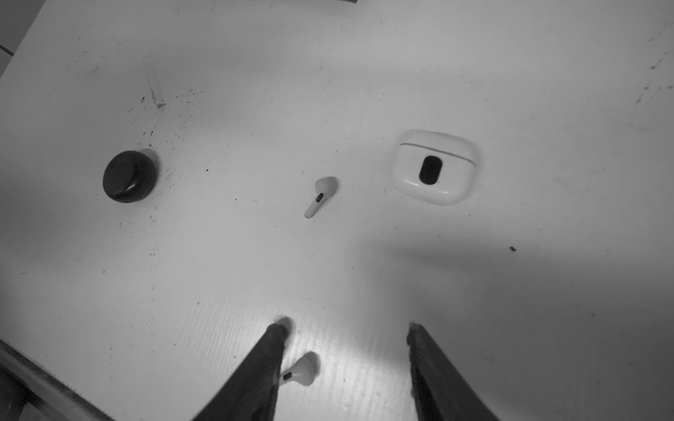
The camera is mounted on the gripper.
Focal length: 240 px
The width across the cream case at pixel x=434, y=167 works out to 5cm.
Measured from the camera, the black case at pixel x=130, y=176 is 22cm away.
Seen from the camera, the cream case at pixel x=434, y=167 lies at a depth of 16cm.
